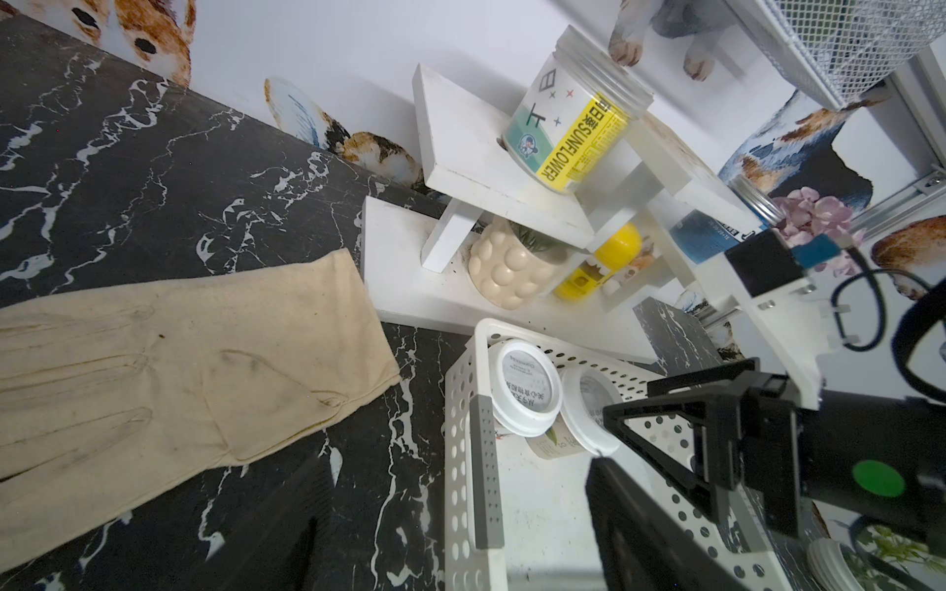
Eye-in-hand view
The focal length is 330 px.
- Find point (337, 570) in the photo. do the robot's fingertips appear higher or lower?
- Higher.
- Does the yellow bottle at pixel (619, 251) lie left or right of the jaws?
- Right.
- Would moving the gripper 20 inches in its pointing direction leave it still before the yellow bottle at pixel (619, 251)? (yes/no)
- No.
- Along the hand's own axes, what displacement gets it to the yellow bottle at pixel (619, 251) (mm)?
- Right by 193 millimeters / down by 58 millimeters / forward by 323 millimeters.
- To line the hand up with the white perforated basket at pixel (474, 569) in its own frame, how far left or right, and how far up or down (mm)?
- Right by 6 millimeters / down by 131 millimeters.
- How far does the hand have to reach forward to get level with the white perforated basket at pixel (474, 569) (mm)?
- ~38 millimeters.
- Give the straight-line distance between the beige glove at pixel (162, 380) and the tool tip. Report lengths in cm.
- ~20.3 centimeters.
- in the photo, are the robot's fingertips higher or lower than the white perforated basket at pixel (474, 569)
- Higher.
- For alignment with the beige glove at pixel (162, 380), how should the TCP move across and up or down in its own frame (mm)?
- Left by 177 millimeters / down by 45 millimeters.
